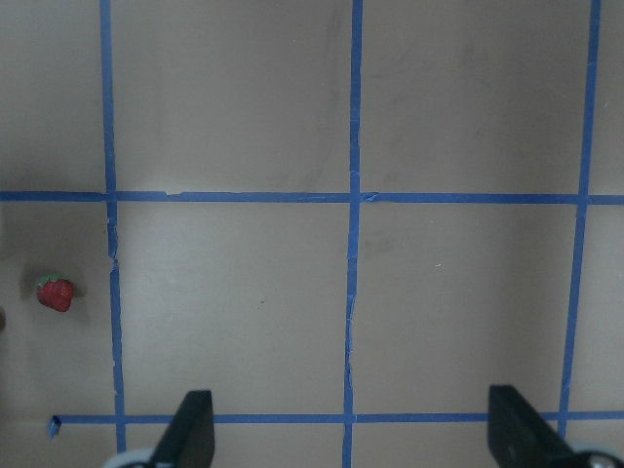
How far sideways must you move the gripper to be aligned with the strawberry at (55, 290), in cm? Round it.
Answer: 26 centimetres left
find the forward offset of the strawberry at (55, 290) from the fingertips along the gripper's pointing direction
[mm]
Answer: 267 millimetres
